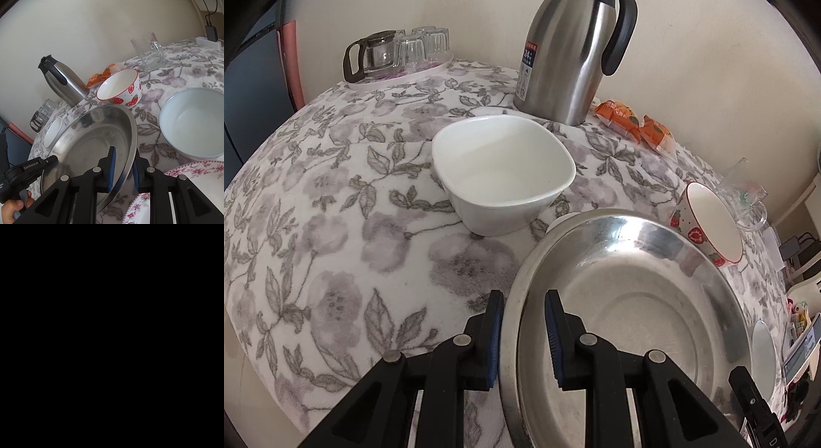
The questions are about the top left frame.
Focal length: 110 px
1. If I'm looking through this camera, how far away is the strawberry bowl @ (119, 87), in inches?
The depth is 12.1 inches.
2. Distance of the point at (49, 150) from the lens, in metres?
It's roughly 0.378 metres from the lens.
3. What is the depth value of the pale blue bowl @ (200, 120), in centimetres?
Roughly 11.7 centimetres.
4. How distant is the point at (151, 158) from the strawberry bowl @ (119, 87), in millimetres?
I get 218 millimetres.
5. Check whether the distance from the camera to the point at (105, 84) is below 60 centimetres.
yes
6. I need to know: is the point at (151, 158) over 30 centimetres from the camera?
no
